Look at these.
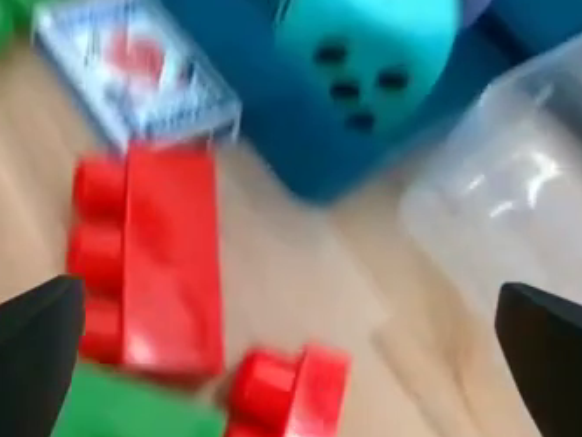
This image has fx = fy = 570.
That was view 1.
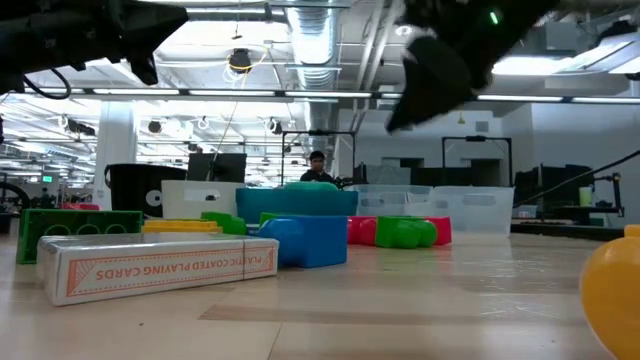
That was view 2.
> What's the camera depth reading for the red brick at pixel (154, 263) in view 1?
0.211 meters
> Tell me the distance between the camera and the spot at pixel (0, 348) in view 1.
0.074 meters
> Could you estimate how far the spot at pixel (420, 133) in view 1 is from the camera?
0.253 meters
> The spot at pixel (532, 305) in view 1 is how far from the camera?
0.101 meters
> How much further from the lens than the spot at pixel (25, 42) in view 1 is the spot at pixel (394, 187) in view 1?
0.054 meters
